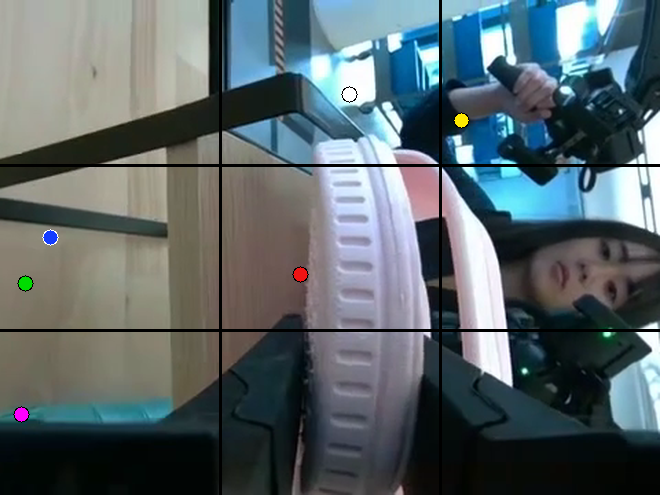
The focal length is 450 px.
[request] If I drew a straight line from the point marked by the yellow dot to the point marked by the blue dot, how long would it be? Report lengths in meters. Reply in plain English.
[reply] Straight-line distance, the point marked by the yellow dot to the point marked by the blue dot: 0.713 m.
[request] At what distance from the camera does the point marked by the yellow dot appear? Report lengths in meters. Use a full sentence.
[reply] The depth of the point marked by the yellow dot is 0.797 m.
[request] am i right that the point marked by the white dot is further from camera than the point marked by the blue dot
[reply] yes
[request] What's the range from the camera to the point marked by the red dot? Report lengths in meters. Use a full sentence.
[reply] Seen from the camera, the point marked by the red dot lies at a depth of 0.187 m.
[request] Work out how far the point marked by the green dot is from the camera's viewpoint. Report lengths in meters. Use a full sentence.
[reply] The image puts the point marked by the green dot at a depth of 0.219 m.
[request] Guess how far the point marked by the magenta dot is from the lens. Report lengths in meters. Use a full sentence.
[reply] The image puts the point marked by the magenta dot at a depth of 0.209 m.
